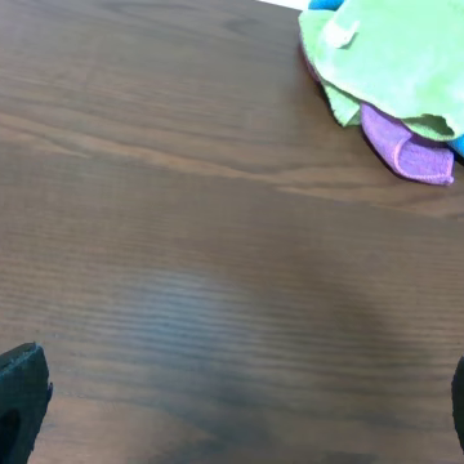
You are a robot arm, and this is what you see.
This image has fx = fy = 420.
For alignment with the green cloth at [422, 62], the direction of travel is right.
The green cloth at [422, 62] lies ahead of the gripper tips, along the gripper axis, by 314 millimeters.
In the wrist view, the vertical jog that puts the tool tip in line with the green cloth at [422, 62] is 54 millimeters up.
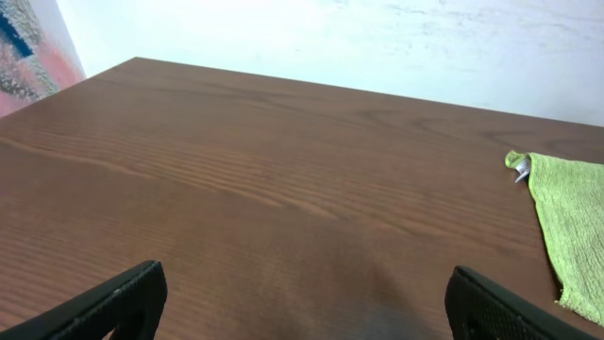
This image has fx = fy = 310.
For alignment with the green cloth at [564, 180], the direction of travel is right.
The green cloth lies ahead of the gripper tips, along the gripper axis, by 262 millimeters.
